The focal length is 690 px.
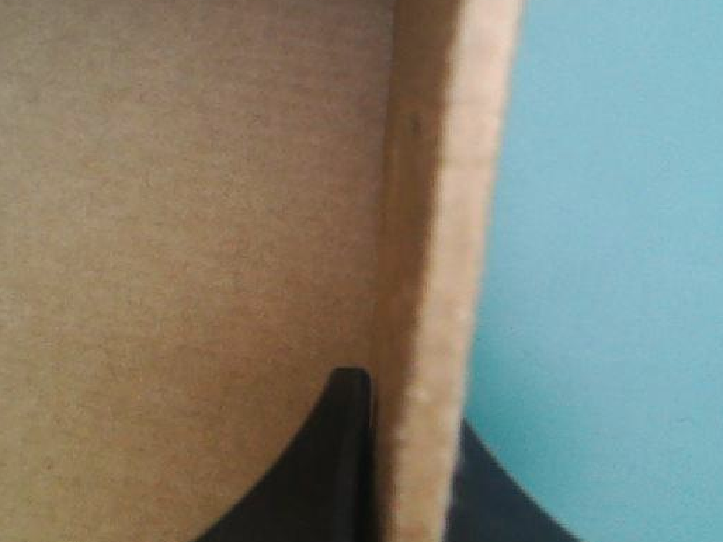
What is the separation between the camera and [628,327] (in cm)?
23.1

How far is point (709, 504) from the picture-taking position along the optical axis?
22.1cm

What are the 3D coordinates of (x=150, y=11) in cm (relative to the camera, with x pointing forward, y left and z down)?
(15.8, 4.8, -5.9)

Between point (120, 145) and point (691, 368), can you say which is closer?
point (120, 145)

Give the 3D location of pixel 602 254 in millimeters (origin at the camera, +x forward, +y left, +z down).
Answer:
(235, -82, -6)

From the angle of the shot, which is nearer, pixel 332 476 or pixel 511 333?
pixel 332 476

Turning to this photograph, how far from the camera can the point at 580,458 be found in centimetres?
22.8

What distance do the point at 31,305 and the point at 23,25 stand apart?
2.66 inches

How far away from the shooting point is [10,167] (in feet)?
0.56

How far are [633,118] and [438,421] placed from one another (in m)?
0.20

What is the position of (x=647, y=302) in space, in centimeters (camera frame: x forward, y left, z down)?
(23.2, -9.6, 1.0)

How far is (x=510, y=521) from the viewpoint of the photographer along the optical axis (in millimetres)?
76

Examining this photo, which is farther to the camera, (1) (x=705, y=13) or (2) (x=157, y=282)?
(1) (x=705, y=13)

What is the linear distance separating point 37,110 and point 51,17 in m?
0.02

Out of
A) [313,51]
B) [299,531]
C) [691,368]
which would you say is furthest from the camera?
[691,368]

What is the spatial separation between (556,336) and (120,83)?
156mm

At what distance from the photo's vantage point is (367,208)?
164 millimetres

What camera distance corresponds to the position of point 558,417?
0.757 ft

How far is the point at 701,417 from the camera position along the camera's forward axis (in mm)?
225

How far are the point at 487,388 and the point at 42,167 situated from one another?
15.1cm

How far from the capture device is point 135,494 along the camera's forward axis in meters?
0.18

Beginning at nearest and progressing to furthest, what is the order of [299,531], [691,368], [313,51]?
[299,531], [313,51], [691,368]

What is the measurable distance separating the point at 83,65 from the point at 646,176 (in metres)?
0.18
